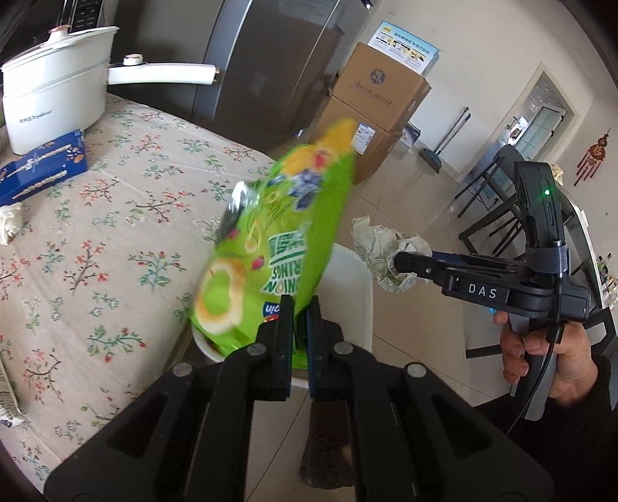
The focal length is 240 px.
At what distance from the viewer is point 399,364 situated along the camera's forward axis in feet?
1.925

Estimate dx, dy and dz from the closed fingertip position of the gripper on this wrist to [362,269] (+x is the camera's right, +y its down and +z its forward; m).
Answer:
(0.103, 0.008, 0.244)

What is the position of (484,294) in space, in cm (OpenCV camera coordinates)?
(11.4, 3.2, 11.1)

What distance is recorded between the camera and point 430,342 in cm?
68.1

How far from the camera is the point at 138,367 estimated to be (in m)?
0.134

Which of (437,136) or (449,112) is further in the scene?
(437,136)

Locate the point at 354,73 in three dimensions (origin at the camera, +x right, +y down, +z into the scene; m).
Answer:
(0.241, -0.730, 0.814)

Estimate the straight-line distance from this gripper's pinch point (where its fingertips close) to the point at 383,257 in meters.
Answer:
0.126

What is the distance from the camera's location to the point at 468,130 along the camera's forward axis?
6.037 ft

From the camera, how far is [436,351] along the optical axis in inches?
26.24

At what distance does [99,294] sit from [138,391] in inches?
3.53

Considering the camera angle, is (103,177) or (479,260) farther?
(103,177)

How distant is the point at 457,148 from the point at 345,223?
2.157 metres

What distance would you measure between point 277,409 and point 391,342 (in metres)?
0.390

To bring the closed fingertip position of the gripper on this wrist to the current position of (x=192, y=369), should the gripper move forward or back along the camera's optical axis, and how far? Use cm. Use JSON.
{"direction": "back", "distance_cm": 6.5}

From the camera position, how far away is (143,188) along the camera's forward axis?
23.5cm

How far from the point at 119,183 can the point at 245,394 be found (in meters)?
0.289

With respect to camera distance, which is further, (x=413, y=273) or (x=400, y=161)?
(x=400, y=161)

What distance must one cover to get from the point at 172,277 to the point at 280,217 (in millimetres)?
124

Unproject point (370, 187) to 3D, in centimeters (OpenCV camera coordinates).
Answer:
(35.9, -28.0, 113.9)

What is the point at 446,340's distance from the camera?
2.355 ft

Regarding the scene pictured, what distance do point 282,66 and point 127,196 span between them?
0.581m

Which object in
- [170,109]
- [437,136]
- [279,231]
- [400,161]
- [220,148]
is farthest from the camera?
[437,136]

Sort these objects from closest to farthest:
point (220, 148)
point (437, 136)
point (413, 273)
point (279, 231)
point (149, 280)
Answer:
point (279, 231)
point (149, 280)
point (413, 273)
point (220, 148)
point (437, 136)

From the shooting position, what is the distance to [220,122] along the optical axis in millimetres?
499

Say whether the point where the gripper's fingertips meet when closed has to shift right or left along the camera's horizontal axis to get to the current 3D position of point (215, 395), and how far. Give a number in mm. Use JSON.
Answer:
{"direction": "left", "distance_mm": 24}

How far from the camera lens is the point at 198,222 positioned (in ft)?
0.781
